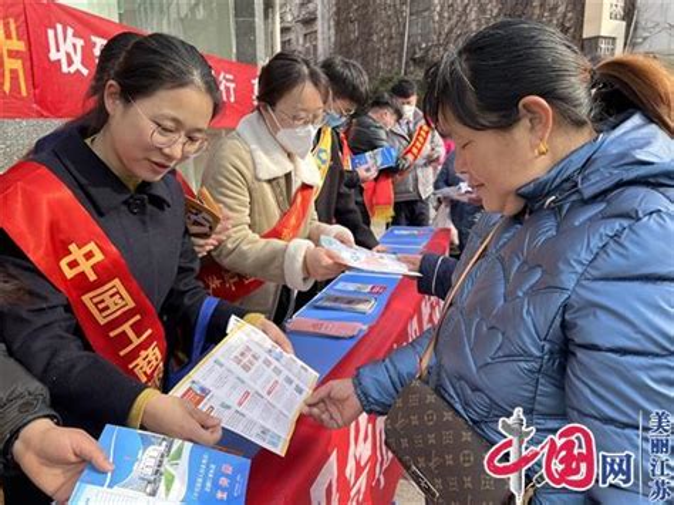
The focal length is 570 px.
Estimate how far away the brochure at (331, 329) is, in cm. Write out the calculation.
Edge pixels: (285, 324), (362, 331)
Real span: about 25.9 cm
Span in the image = sqrt((362 - 285)^2 + (331 - 324)^2) = 77 px
Depth = focal length * real span / span in the image = 570 * 25.9 / 77 = 191.7 cm
